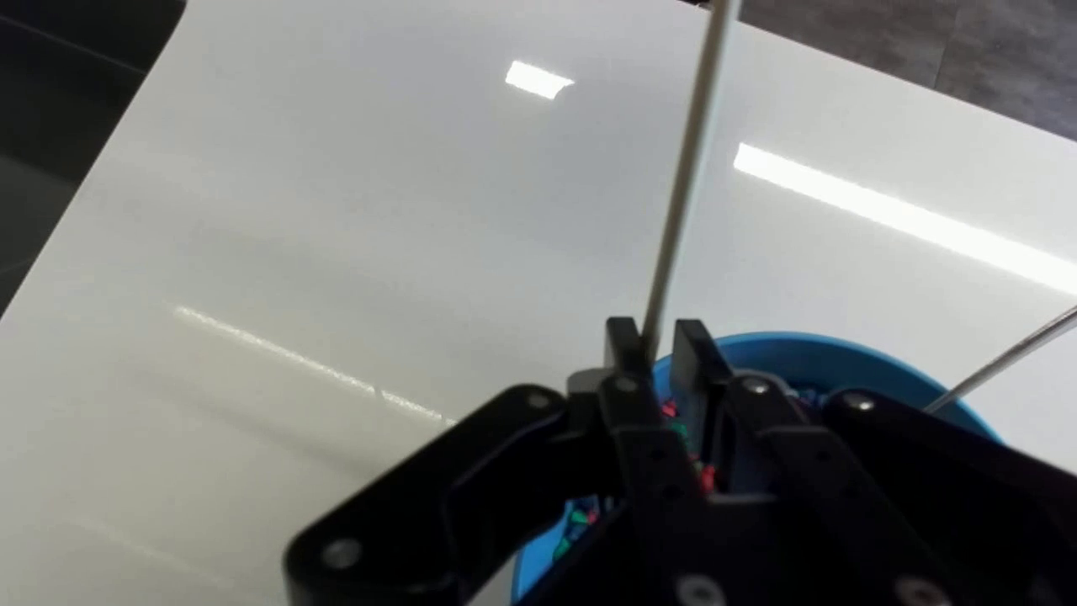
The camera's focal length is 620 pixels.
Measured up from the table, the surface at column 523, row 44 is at 0.0in.
